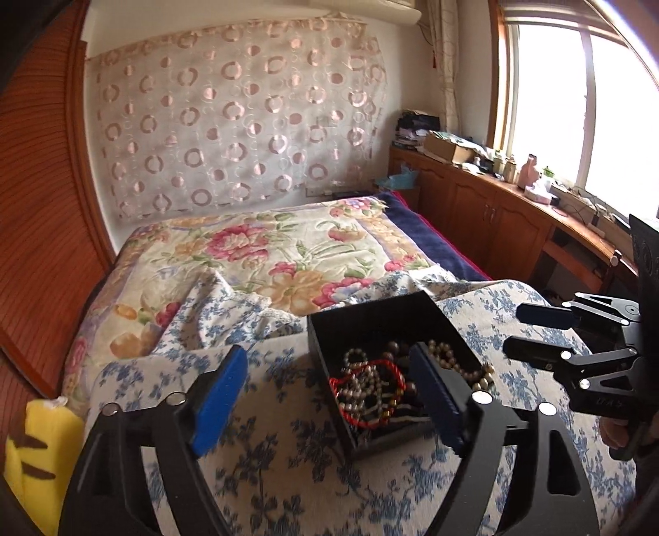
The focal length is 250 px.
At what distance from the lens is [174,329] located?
569 mm

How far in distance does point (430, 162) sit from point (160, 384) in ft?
6.231

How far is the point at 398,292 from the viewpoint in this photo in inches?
26.12

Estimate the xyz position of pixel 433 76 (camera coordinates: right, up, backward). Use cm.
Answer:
(91.0, 177.6, -152.9)

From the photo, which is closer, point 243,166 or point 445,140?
point 445,140

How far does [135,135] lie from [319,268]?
1.730m

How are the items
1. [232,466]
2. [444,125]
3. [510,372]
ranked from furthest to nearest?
[444,125]
[510,372]
[232,466]

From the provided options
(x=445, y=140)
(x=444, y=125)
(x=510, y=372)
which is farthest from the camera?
(x=444, y=125)

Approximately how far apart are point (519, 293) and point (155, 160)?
2108 mm

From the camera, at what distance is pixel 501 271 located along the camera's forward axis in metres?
1.234

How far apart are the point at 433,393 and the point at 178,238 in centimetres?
119.5

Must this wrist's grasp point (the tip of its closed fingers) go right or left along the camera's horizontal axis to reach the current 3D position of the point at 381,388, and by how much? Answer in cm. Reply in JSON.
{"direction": "right", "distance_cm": 4.5}

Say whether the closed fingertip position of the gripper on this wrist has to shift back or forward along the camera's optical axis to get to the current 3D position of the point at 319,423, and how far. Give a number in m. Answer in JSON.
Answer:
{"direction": "forward", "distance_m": 0.067}

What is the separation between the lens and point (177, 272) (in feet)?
2.710

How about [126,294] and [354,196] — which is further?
[354,196]

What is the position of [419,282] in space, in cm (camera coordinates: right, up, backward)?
(25.8, -0.5, -68.9)

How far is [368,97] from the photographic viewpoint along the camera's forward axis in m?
1.607

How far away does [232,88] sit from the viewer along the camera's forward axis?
4.255ft

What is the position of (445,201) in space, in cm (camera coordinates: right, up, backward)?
(79.4, 54.2, -154.9)

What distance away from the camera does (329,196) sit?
2.044 meters

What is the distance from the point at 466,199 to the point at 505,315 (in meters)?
1.353

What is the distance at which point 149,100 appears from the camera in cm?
109.0

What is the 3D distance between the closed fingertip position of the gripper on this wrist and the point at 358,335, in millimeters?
125

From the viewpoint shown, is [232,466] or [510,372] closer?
[232,466]

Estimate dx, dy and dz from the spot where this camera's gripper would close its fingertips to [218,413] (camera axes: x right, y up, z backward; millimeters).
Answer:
(-38, -11, 58)

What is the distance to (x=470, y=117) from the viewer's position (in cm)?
145.9

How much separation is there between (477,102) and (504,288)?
1.899m
